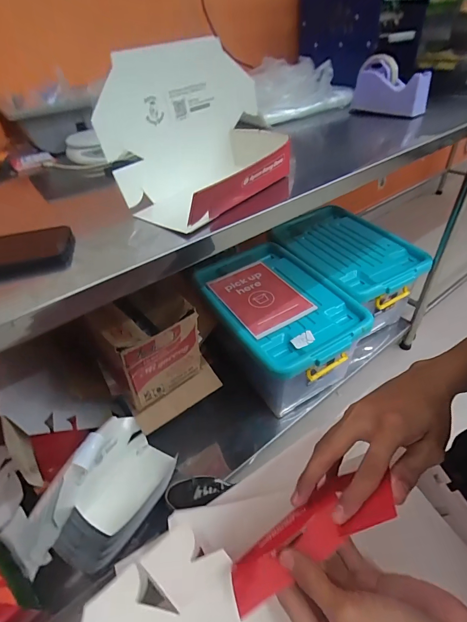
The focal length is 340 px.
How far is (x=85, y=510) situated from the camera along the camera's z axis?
78.5 centimetres

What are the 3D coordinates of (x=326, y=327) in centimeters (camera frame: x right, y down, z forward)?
(24.7, 4.4, 89.6)

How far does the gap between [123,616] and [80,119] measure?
2.998ft

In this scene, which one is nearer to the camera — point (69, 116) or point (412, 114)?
point (412, 114)

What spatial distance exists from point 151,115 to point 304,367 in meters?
0.61

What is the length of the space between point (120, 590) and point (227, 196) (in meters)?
0.43

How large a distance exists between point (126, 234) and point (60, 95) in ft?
1.71

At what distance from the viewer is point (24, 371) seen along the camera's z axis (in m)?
0.85

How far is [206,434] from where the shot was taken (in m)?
1.01

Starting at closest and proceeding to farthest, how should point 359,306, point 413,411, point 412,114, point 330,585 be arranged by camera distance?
point 330,585 → point 413,411 → point 412,114 → point 359,306

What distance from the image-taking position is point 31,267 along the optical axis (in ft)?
1.25

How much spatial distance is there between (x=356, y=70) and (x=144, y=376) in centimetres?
88.3

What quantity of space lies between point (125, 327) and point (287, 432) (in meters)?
0.56

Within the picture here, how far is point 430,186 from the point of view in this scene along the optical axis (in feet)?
6.87

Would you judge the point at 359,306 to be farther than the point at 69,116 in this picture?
Yes

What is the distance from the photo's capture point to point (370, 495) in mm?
249

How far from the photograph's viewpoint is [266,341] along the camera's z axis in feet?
2.88

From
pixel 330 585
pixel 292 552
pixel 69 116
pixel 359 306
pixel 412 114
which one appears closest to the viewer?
pixel 330 585

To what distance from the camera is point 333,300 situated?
0.98 meters

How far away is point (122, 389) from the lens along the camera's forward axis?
918mm

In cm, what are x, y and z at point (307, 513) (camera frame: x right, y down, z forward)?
(6.1, 16.6, 27.4)

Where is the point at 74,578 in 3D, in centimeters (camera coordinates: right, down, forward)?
(-39.7, 66.8, 83.7)

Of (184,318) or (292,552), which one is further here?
(184,318)
